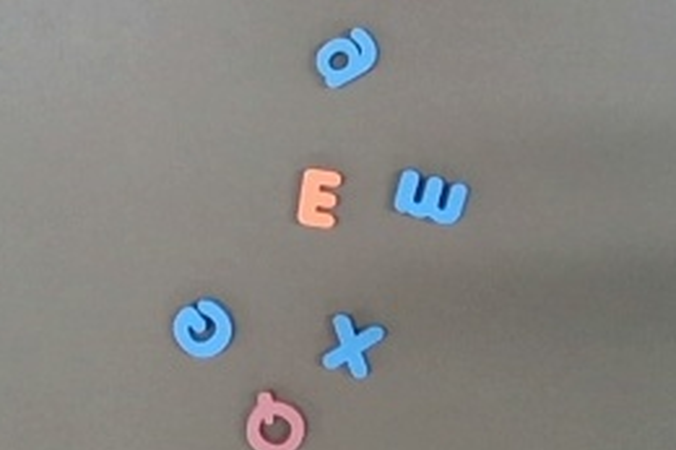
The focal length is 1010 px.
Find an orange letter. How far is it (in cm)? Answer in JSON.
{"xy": [315, 201], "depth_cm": 56.0}
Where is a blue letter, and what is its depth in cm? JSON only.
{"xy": [425, 198], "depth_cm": 56.0}
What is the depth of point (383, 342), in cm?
57.3
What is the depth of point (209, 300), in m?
0.568
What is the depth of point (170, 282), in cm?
57.1
